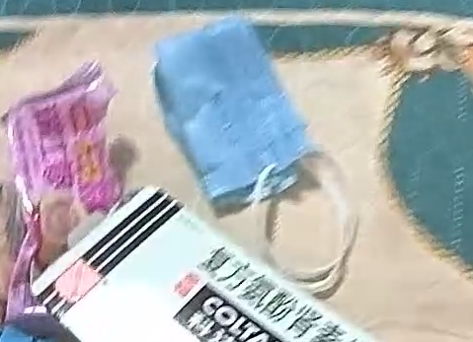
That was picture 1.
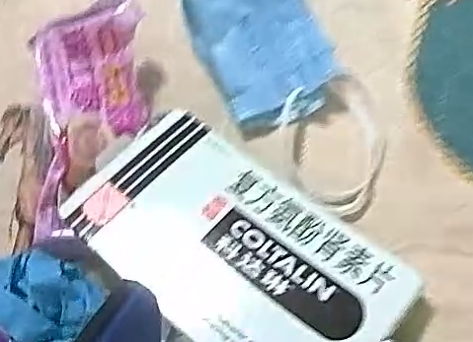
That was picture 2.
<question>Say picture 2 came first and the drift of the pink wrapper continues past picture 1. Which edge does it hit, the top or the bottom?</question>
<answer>the bottom</answer>
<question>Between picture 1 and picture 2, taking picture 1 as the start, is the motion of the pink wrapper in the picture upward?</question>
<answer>yes</answer>
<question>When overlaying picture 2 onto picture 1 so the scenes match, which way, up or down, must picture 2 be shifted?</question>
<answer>down</answer>
